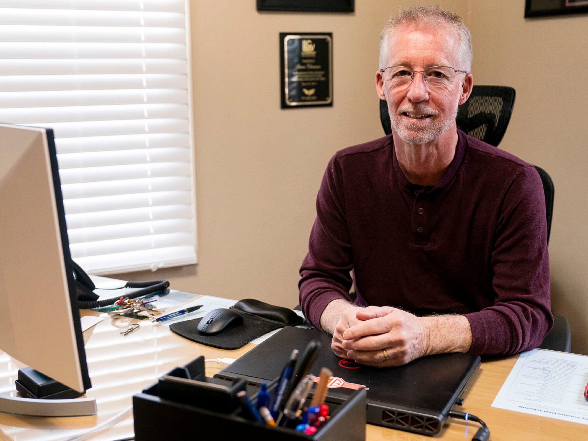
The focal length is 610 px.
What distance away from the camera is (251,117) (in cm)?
251

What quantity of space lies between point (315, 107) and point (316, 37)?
28 centimetres

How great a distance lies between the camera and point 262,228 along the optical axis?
2.62m

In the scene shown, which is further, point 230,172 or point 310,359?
point 230,172

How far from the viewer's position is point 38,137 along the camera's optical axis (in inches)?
31.2

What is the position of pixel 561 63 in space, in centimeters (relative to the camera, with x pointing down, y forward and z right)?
(-60, 238, 102)

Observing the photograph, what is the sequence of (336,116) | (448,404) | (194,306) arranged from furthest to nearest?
(336,116) → (194,306) → (448,404)

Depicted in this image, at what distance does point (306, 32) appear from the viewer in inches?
99.8

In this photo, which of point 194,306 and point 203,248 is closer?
point 194,306

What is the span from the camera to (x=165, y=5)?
2.28 meters

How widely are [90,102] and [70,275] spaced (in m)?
1.54

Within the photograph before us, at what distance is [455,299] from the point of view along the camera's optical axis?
1560 millimetres

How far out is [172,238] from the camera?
2.45 metres

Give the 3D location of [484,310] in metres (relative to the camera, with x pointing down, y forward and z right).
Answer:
(0.19, 1.34, 0.41)

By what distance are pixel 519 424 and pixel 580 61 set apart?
5.85 ft

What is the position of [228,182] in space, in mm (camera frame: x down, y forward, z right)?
(-156, 2512, -270)

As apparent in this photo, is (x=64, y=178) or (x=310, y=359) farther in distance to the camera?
(x=64, y=178)

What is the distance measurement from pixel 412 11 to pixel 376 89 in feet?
2.99

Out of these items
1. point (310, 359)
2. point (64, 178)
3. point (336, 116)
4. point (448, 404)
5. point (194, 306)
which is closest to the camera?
point (310, 359)

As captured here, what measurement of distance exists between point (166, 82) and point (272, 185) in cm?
61

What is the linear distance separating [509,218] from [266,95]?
4.41 feet

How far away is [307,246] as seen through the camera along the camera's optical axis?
273 cm

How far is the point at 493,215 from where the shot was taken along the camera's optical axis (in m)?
1.46
